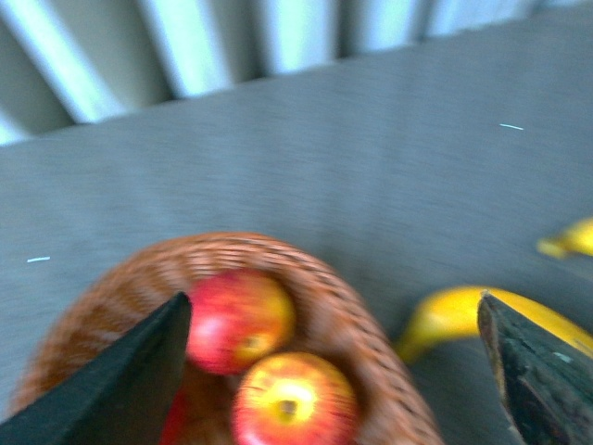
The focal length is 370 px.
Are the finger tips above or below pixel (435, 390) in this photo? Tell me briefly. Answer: The finger tips appear above pixel (435, 390) in the photo.
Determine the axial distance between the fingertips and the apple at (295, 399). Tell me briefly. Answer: 55mm from the fingertips.
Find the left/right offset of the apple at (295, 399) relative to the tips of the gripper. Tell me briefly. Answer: From here, 9mm left.
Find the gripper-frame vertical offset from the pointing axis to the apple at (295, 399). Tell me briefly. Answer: It's 119mm down in the gripper's frame.
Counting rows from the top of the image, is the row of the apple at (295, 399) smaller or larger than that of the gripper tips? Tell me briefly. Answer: The row number is larger for the apple at (295, 399).
